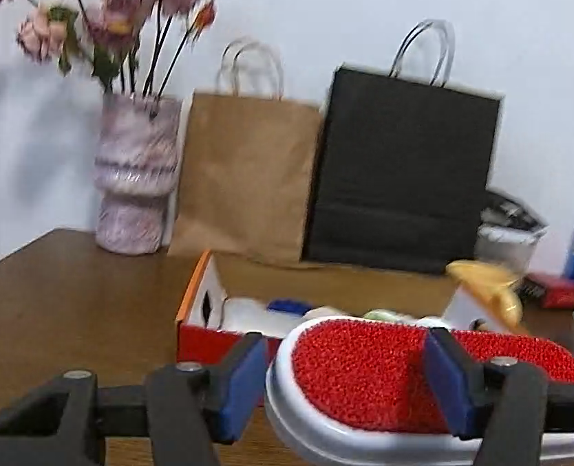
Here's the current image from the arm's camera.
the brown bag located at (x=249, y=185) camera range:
31 inches
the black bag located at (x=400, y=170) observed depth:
29 inches
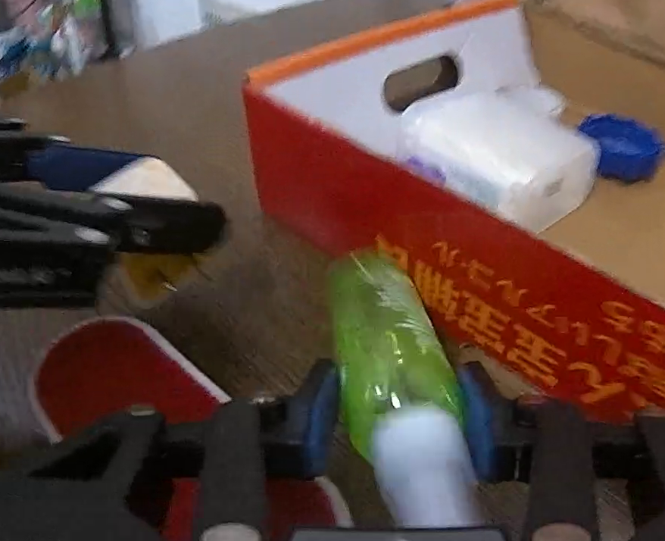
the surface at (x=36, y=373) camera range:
7 inches
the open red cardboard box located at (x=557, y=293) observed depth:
6 inches
